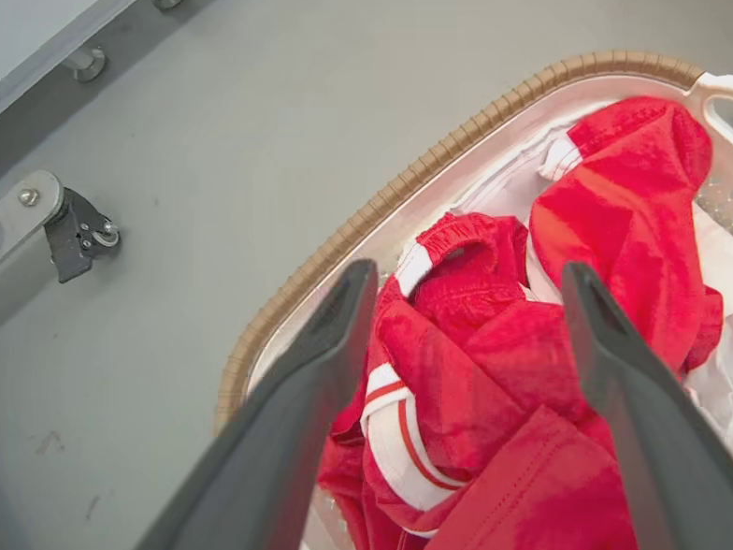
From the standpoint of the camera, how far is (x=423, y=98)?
394 millimetres

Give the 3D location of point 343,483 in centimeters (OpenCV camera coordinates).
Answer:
(-1.1, 10.8, 24.8)

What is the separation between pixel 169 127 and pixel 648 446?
1.629 feet

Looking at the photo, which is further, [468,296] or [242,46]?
[242,46]

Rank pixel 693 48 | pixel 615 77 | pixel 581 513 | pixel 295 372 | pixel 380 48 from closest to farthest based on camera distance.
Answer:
pixel 295 372 < pixel 581 513 < pixel 615 77 < pixel 693 48 < pixel 380 48

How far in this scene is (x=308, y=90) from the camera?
0.431 meters

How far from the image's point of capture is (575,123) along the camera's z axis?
0.229 m

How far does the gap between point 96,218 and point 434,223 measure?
1.059ft

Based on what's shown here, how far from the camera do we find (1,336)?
475 millimetres

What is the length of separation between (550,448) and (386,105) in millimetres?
324

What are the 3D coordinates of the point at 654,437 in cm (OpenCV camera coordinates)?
(4.1, 2.4, 6.0)

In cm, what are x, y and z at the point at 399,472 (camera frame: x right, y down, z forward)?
(1.6, 9.1, 21.4)

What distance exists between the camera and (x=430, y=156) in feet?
0.722

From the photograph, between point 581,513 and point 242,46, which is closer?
point 581,513

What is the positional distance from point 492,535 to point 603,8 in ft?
1.371

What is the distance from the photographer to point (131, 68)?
50.2 centimetres

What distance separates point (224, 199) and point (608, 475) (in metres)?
0.373

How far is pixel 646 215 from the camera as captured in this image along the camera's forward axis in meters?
0.202

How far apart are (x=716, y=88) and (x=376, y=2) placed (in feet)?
1.132

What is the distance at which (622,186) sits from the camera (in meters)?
0.209

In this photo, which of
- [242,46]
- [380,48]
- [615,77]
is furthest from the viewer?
[242,46]

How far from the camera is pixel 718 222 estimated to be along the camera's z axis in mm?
232

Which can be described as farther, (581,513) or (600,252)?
(600,252)
